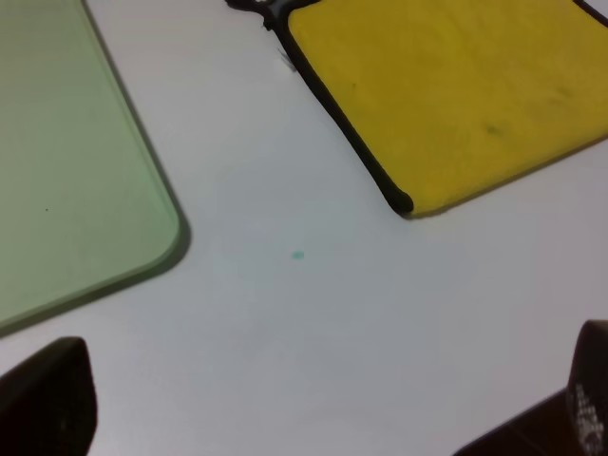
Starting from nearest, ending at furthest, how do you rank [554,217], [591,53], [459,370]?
1. [459,370]
2. [554,217]
3. [591,53]

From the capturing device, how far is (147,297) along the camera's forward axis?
378mm

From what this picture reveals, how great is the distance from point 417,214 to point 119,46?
0.300m

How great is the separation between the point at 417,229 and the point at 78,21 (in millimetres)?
355

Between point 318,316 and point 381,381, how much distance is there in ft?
0.182

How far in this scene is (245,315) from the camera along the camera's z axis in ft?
1.215

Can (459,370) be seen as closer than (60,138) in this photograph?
Yes

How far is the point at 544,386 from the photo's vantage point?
34.4 cm

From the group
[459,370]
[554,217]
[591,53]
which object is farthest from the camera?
[591,53]

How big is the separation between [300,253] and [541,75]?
0.824 ft

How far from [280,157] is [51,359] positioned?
1.164ft

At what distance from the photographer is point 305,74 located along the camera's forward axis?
0.480 metres

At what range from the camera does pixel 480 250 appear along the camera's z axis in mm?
395

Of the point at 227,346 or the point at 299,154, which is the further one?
the point at 299,154

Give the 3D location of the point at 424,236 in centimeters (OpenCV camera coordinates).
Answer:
(8.4, 0.8, 40.2)

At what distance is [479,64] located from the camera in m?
0.479

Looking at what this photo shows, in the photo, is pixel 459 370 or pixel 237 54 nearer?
pixel 459 370

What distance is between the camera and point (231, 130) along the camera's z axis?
17.92 inches

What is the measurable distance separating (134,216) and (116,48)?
181 mm

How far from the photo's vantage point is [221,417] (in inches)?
13.24

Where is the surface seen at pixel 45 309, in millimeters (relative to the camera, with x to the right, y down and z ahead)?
(-164, 54, 371)

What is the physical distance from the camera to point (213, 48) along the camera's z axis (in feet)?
1.661

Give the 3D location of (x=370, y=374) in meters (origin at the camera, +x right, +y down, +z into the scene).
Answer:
(0.040, 0.090, 0.349)
